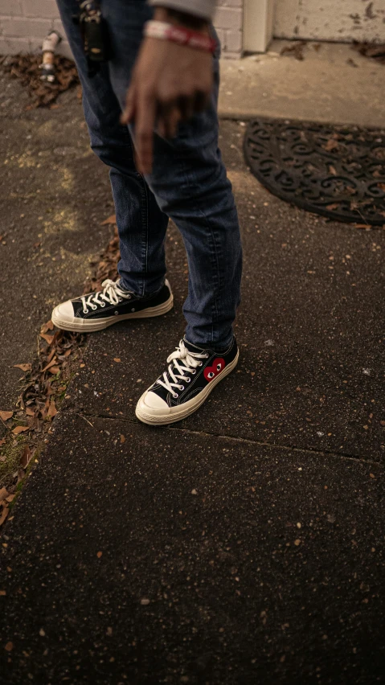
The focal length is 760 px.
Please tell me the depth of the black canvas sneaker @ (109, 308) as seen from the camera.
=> approximately 171.1cm
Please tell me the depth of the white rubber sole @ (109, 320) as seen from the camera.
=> approximately 172.8cm
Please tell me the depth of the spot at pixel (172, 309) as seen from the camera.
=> approximately 179.4cm
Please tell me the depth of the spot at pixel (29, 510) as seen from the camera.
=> approximately 142.7cm
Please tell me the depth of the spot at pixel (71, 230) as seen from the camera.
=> approximately 204.5cm
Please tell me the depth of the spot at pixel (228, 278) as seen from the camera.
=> approximately 143.6cm
